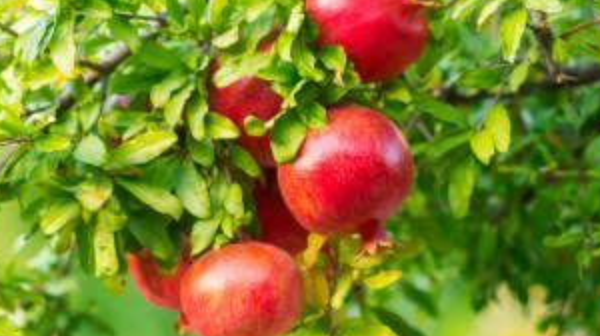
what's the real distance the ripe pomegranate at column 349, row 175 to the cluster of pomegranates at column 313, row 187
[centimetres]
2.6
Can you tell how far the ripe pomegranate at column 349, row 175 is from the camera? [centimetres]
132.1
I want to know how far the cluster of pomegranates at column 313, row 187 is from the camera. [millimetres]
1333
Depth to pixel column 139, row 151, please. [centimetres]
136.0
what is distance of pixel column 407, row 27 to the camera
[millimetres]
1357
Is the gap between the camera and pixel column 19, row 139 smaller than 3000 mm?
yep
